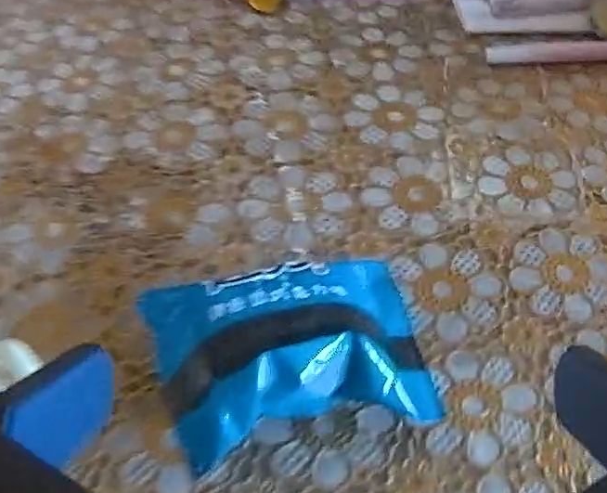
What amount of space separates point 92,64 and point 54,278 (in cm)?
12.8

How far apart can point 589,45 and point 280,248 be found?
7.55 inches

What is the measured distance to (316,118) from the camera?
0.30m

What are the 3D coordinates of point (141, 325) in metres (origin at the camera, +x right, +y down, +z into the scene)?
(-0.058, 0.028, 0.242)

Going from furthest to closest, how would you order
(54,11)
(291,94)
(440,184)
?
(54,11)
(291,94)
(440,184)

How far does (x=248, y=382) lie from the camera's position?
0.615 feet

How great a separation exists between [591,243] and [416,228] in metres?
0.07

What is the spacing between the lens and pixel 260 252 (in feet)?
0.85

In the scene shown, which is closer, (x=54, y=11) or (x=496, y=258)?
(x=496, y=258)

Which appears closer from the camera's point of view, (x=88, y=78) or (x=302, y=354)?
(x=302, y=354)

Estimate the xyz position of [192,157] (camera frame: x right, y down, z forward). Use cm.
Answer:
(-4.7, -3.7, 28.9)

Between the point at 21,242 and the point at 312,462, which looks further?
the point at 21,242

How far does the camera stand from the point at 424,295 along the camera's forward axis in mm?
246

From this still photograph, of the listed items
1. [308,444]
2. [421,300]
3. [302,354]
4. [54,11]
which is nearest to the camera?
[302,354]

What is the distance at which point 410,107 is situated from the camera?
12.00 inches

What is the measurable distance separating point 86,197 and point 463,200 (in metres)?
0.15

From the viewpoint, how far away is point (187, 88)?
1.040ft

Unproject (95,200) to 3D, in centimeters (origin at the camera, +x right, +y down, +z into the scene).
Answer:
(-8.6, -1.8, 27.7)

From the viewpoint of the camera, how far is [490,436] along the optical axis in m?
0.21

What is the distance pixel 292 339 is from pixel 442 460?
0.07m

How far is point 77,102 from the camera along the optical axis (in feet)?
1.03

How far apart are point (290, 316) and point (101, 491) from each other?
8.4cm

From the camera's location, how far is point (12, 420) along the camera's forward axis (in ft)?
0.31
